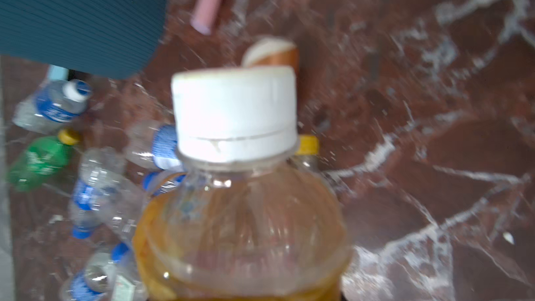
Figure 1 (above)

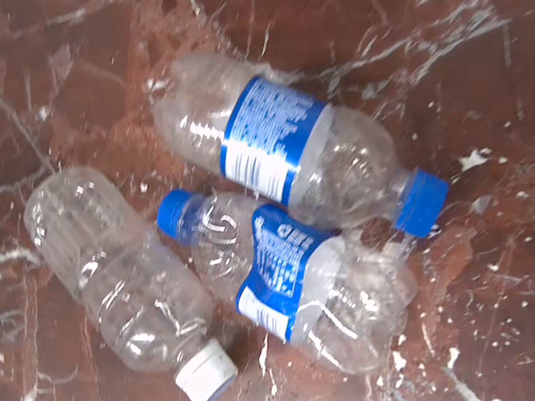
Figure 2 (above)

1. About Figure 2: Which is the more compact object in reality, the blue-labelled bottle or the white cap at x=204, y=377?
The white cap
